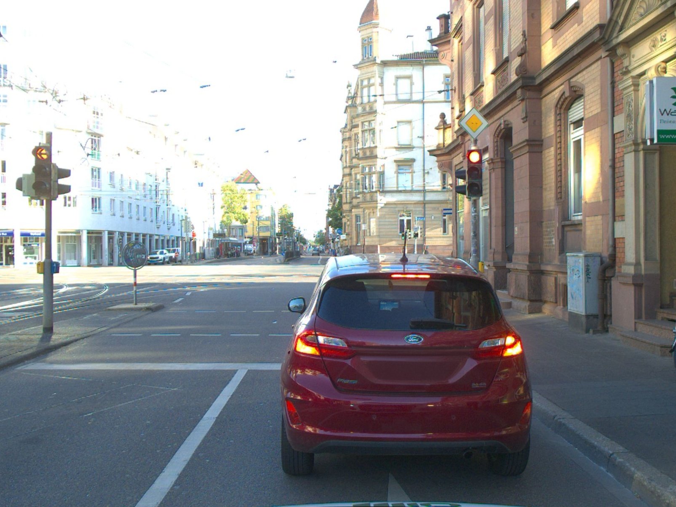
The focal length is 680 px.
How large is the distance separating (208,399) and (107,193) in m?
67.3

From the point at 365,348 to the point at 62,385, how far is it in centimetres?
500

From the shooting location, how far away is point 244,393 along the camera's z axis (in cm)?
732

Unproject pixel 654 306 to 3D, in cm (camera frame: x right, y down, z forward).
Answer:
(468, 74, 989)

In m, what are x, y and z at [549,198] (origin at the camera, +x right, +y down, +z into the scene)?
(4.42, -1.09, 14.12)

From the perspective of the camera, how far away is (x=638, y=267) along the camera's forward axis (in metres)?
9.96

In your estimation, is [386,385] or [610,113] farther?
[610,113]

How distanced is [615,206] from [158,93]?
13004 millimetres

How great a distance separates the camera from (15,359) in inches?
359

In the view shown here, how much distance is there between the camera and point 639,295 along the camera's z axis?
994cm

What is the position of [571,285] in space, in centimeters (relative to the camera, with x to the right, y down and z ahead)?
(407, 54, 1174)

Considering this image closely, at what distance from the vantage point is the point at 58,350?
10378mm

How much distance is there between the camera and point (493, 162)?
17209 mm

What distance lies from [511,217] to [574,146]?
3997 mm

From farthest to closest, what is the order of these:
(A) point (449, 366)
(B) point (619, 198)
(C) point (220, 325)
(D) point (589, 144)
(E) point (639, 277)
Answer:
1. (C) point (220, 325)
2. (D) point (589, 144)
3. (B) point (619, 198)
4. (E) point (639, 277)
5. (A) point (449, 366)

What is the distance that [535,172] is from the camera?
14.4 m

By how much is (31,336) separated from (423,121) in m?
53.6

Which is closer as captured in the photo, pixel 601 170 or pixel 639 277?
pixel 639 277

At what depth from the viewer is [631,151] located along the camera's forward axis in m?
10.1

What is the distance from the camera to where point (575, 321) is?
11589 mm

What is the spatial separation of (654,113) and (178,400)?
5937 millimetres

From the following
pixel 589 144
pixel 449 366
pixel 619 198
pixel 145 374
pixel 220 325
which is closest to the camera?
pixel 449 366

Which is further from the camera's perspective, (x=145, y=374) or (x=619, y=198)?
(x=619, y=198)
